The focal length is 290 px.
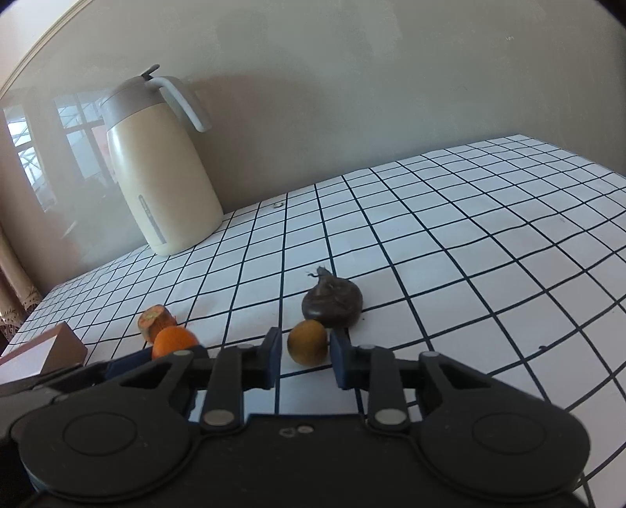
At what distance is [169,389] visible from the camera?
0.067 m

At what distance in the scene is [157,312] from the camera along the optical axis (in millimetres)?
233

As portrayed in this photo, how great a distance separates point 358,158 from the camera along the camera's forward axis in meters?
0.450

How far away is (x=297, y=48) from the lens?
357 millimetres

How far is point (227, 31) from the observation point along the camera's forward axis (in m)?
0.335

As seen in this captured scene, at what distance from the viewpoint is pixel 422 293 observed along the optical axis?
0.188m

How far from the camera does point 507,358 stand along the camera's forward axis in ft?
0.402

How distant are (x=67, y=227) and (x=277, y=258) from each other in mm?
546

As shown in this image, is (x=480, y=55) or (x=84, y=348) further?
(x=480, y=55)

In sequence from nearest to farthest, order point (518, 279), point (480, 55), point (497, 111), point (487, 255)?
point (518, 279)
point (487, 255)
point (480, 55)
point (497, 111)

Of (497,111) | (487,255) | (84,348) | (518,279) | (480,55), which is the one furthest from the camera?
(497,111)

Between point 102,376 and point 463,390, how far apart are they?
7.46 inches

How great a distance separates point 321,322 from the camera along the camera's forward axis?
17.7 centimetres

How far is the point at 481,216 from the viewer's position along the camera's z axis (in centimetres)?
23.7

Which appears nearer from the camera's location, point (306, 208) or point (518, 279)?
point (518, 279)

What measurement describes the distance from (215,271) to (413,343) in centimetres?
22.7

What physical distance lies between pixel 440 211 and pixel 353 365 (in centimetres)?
22.8

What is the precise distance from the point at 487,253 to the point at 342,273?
119 millimetres

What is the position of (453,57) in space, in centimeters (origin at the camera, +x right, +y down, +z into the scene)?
(24.7, -35.0, 35.2)

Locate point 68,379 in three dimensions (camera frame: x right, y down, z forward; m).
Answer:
(-0.151, 0.072, 0.127)

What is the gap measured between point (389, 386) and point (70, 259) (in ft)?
2.430

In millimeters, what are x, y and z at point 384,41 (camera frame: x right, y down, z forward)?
(121, -353, 348)

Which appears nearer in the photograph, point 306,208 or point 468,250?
point 468,250
